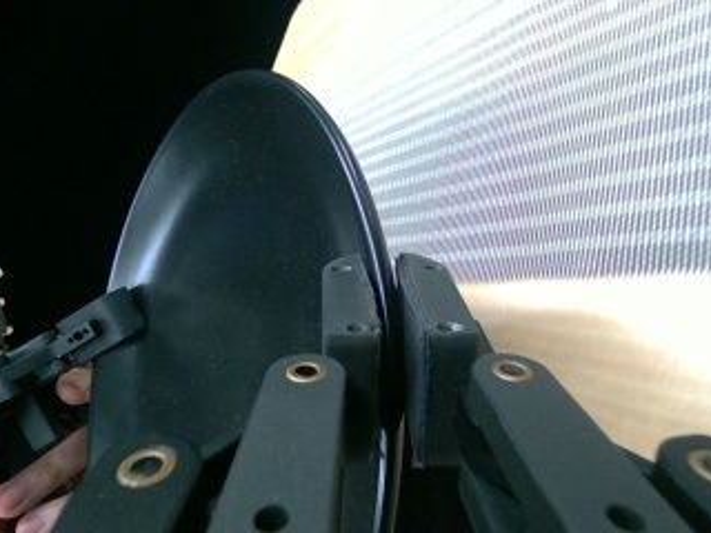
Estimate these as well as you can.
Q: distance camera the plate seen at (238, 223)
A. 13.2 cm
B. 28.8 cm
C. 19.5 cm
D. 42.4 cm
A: C
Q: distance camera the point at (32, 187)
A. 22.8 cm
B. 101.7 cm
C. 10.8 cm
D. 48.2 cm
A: B
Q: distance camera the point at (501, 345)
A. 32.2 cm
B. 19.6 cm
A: B
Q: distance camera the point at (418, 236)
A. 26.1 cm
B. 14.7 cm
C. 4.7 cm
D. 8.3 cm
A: A
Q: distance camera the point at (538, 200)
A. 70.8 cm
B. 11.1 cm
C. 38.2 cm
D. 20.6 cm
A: D
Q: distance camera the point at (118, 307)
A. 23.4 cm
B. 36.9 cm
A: A
